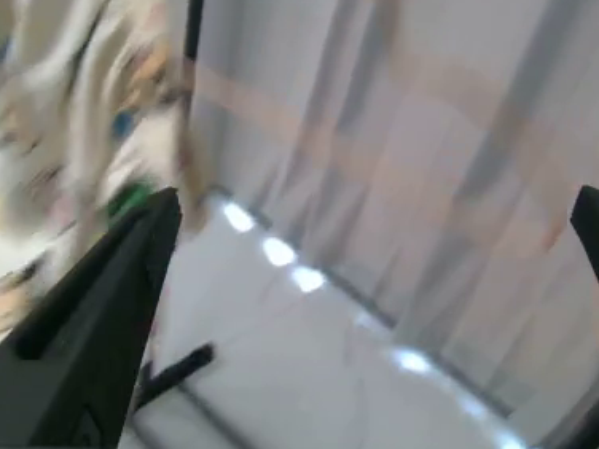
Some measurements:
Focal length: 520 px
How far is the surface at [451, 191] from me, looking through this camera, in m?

1.368

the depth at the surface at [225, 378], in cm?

135.7

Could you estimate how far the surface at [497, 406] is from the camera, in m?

1.425

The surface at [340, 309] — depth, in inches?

64.4

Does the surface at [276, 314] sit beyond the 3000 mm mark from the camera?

No.

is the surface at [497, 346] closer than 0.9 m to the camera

No.

